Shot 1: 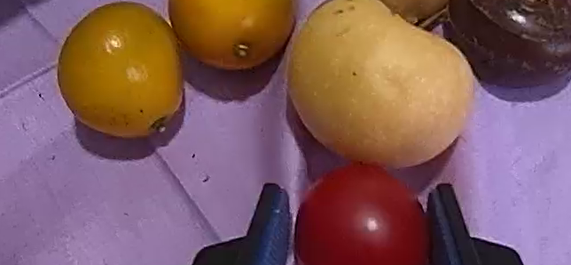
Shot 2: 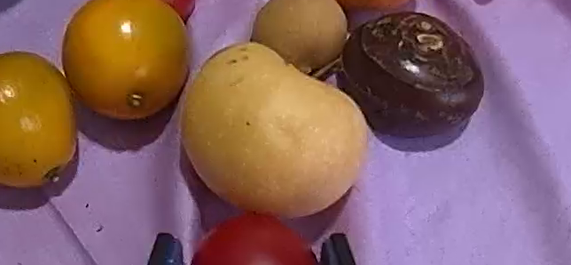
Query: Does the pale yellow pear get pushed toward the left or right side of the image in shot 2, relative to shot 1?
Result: left
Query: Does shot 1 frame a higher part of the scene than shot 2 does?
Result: no
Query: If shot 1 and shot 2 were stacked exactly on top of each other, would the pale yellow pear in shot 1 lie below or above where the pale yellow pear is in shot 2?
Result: above
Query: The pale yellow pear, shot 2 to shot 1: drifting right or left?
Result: right
